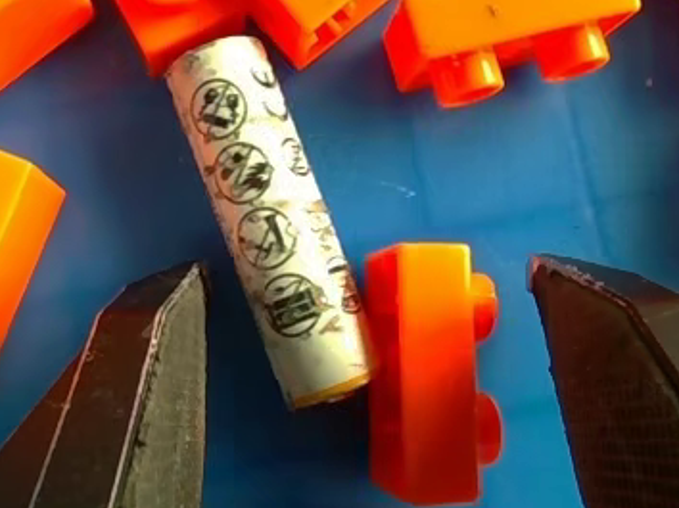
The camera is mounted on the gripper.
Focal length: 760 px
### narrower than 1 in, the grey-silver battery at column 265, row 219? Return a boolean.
True

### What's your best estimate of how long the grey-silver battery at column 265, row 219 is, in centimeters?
I make the grey-silver battery at column 265, row 219 about 4.7 cm.

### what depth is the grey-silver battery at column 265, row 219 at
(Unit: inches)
It's roughly 3.7 in from the lens.

